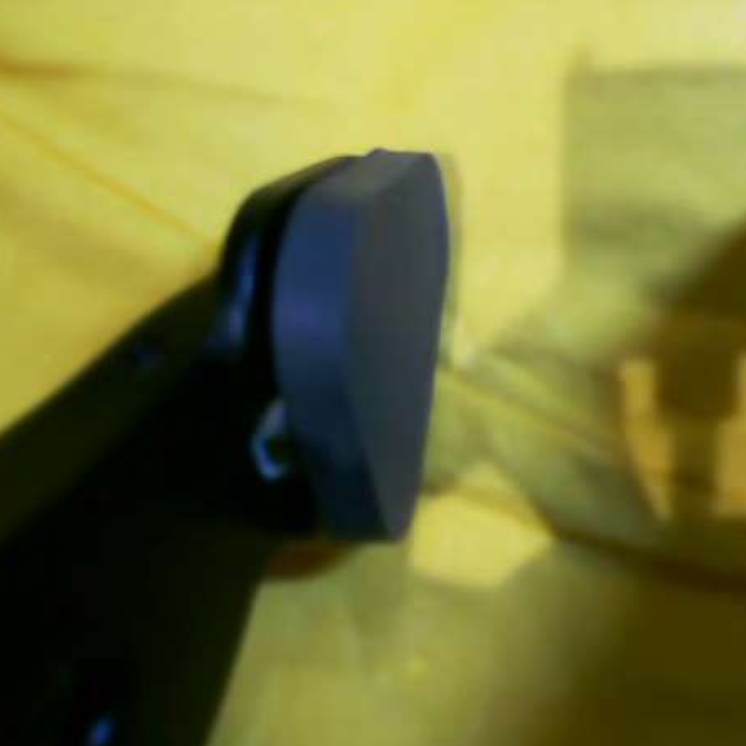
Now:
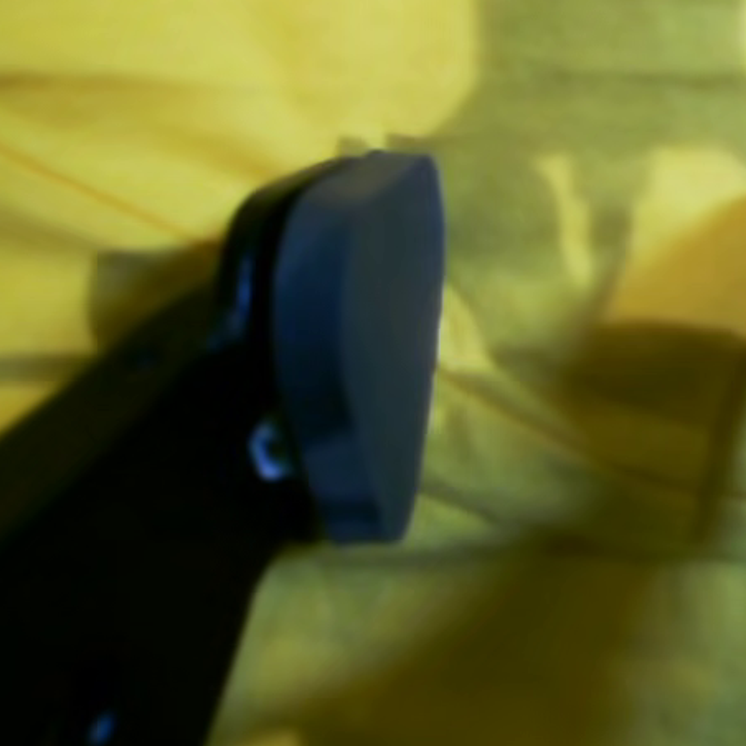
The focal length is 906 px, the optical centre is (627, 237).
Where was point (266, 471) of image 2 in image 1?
on the gripper
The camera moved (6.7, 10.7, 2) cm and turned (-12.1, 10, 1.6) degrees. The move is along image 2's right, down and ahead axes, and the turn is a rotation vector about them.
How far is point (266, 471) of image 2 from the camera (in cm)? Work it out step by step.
Match in image 1: it moves with the camera, so can't triangulate
Depth by eye ≈ 8.4 cm
